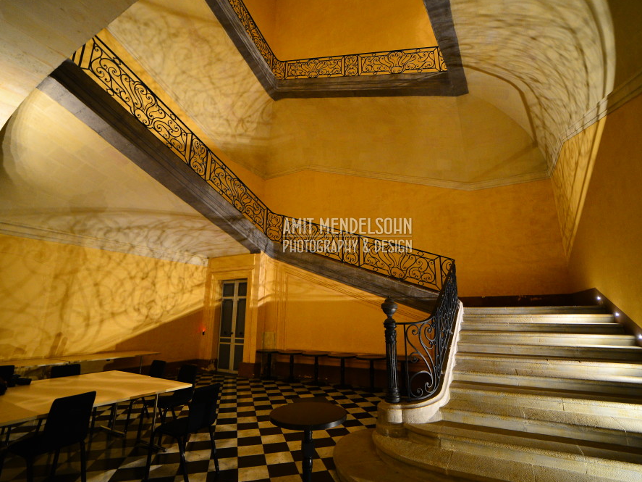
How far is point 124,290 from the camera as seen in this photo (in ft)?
22.9

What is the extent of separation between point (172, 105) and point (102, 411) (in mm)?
5713

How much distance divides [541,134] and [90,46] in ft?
24.6

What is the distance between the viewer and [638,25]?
2.76 metres

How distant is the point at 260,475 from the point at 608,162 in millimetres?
4887

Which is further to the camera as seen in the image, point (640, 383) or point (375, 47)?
point (375, 47)

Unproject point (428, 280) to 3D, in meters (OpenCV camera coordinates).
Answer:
(2.26, 0.81, 6.76)

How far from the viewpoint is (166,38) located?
6.78m

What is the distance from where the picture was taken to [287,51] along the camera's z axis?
9724mm

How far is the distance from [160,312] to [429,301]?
18.6ft

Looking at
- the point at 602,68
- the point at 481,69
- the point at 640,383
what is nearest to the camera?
the point at 640,383

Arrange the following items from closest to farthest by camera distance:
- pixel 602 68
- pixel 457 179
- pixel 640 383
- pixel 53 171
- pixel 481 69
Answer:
pixel 640 383 < pixel 602 68 < pixel 53 171 < pixel 481 69 < pixel 457 179

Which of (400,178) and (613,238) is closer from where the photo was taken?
(613,238)

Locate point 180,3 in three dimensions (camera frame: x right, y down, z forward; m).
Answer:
(-2.74, -4.69, 6.72)

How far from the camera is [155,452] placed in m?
3.52

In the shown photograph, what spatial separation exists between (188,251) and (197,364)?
2.71 meters

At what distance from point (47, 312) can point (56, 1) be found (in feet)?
16.6

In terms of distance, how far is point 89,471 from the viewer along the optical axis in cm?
314

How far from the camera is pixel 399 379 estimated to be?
5740 mm

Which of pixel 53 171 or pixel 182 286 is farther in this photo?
pixel 182 286

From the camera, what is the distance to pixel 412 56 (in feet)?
23.9

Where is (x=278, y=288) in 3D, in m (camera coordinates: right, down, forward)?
(-0.91, 1.05, 7.49)

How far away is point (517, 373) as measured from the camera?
3.27m
